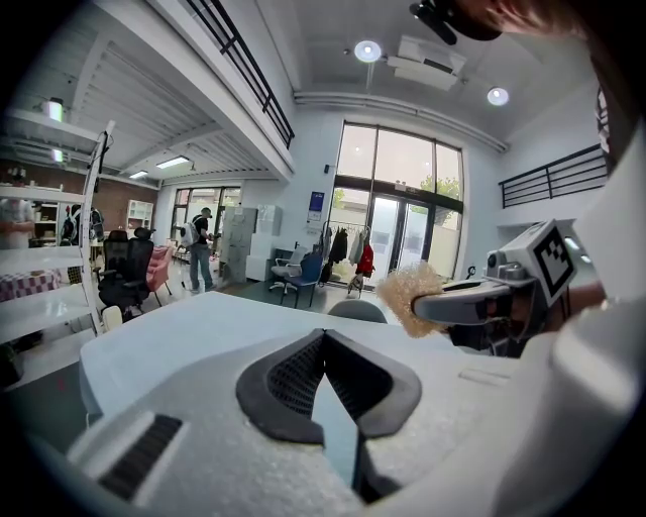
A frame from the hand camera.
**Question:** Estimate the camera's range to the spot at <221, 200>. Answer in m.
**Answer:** 4.03 metres

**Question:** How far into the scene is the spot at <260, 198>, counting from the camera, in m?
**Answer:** 3.63 metres

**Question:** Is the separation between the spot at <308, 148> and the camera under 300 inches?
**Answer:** yes

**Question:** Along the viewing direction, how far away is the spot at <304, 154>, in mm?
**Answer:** 3493 millimetres

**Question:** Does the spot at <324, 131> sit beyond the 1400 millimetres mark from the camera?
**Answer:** yes

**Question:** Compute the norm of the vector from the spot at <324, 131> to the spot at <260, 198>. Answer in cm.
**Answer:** 248 centimetres

